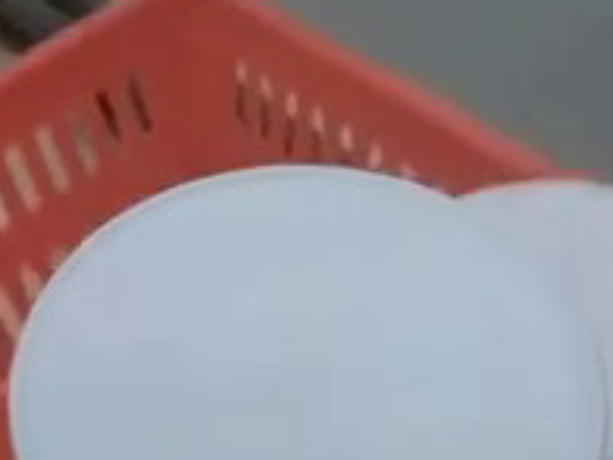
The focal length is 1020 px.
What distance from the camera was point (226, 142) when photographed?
209 millimetres

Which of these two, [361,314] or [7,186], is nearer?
[361,314]

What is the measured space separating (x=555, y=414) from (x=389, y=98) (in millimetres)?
104

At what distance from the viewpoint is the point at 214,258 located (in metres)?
0.082

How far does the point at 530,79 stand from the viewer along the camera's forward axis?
1.590 m

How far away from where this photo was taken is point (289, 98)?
0.190m

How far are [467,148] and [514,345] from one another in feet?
0.292

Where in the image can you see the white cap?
(308, 411)

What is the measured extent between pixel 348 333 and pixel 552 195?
0.064 meters

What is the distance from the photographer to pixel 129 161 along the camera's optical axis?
0.202 meters

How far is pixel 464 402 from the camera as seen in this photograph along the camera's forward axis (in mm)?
74

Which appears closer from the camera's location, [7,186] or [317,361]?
[317,361]

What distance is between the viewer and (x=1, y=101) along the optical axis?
0.585 feet

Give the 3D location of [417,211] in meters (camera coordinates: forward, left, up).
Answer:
(0.086, -0.009, 0.001)

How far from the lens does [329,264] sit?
82mm

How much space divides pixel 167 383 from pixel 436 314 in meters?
0.021

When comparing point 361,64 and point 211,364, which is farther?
point 361,64

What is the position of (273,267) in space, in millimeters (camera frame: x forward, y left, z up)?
(81, 3, -3)
